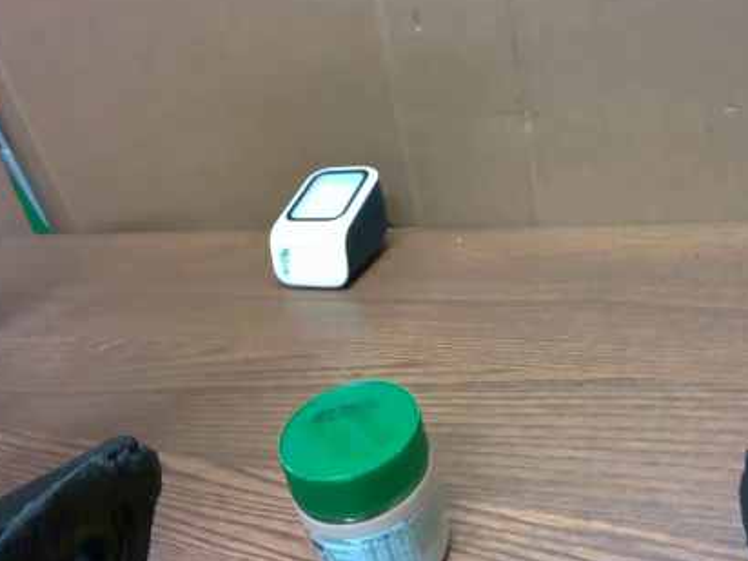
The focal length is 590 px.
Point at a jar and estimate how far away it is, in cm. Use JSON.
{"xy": [354, 447], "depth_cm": 25.5}
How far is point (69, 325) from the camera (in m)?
0.608
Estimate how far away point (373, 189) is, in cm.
60.7
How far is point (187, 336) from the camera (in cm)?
54.6
